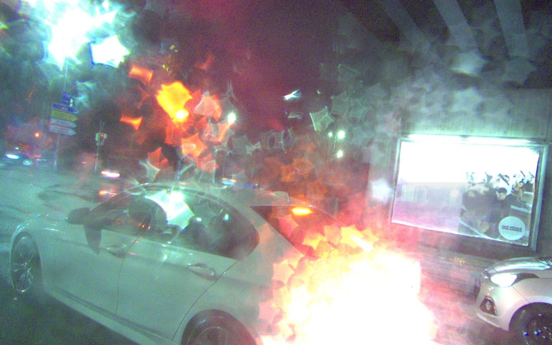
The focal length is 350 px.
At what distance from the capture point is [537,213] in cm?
864

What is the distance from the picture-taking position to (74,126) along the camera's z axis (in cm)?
2608

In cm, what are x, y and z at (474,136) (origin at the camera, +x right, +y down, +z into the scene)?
(538, -94, 913)

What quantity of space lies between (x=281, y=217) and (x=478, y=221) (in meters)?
8.66

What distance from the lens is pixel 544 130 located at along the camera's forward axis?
28.9 feet

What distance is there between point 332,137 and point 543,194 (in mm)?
29159

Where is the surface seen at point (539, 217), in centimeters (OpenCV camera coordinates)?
(684, 110, 859)

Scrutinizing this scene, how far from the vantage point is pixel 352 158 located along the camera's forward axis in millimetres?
17857

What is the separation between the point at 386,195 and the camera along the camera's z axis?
10.9 m

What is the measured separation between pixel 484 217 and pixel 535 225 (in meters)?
1.17

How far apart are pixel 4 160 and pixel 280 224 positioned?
2465 centimetres

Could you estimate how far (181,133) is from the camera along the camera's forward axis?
40.9 ft

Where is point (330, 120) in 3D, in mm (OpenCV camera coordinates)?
(5833, -5355, 37006)

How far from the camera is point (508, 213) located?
29.4 ft

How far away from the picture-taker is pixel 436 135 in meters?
9.63

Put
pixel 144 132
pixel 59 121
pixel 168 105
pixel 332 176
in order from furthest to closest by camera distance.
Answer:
1. pixel 168 105
2. pixel 144 132
3. pixel 59 121
4. pixel 332 176

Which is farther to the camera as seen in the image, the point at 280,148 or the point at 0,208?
the point at 280,148

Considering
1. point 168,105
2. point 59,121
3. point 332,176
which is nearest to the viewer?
point 332,176

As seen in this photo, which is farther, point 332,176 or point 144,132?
point 144,132

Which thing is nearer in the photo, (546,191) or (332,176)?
(546,191)

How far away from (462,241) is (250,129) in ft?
71.3

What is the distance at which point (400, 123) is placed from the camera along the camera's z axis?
35.6ft

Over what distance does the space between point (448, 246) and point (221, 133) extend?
68694mm
